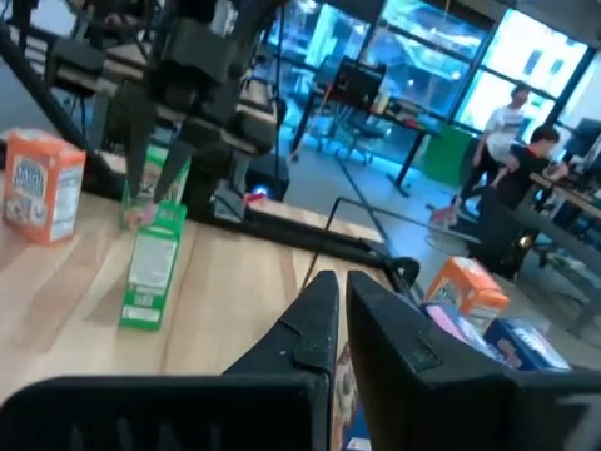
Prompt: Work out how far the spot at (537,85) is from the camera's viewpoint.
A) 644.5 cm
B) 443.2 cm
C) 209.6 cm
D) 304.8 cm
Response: B

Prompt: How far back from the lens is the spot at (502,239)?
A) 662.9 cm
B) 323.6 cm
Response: B

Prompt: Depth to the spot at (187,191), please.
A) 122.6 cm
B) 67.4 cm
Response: B

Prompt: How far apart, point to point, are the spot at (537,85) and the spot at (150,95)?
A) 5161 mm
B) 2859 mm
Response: A

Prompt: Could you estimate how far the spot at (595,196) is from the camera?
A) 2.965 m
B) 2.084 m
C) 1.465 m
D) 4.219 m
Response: A

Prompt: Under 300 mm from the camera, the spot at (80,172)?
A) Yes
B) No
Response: B

